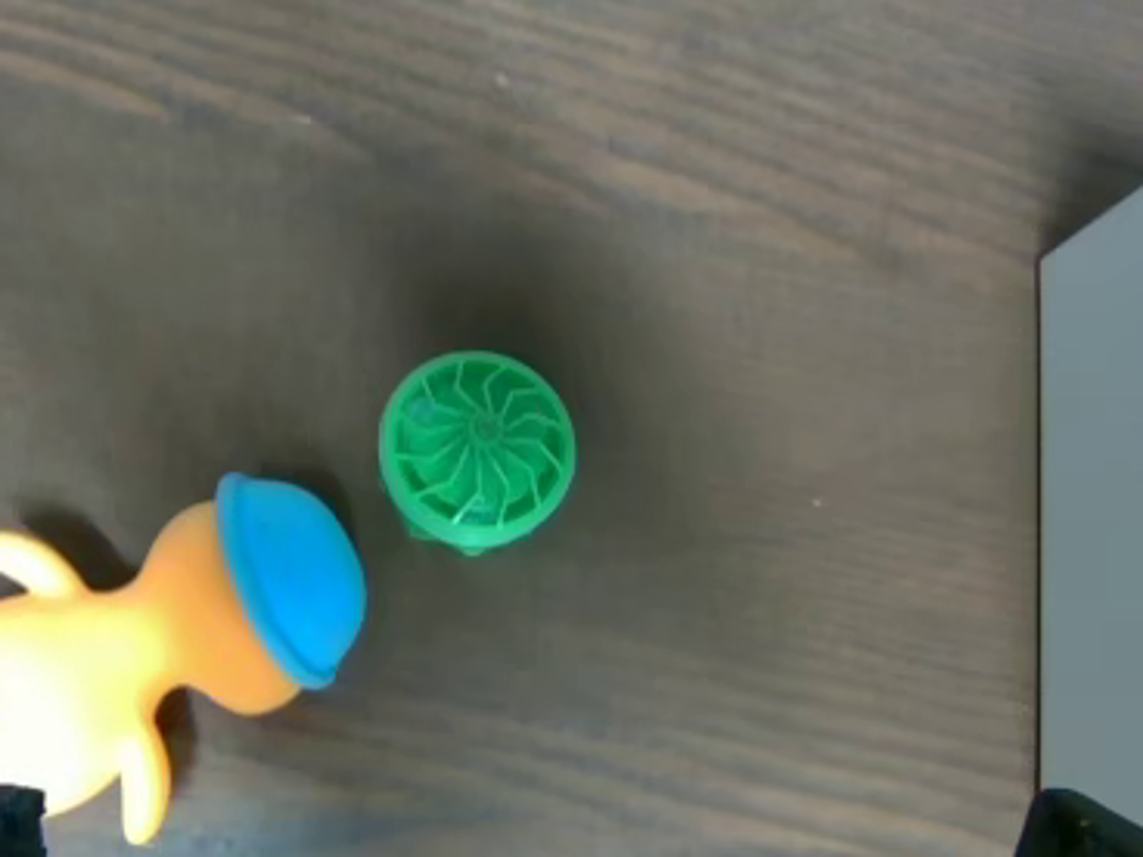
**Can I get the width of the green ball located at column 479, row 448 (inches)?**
2.0

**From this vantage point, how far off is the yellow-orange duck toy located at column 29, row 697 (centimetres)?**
21.0

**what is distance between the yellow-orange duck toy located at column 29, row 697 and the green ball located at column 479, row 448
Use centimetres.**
11.8

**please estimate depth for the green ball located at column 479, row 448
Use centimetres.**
26.0

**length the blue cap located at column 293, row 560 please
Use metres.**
0.048

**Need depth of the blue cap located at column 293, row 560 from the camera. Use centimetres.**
23.0

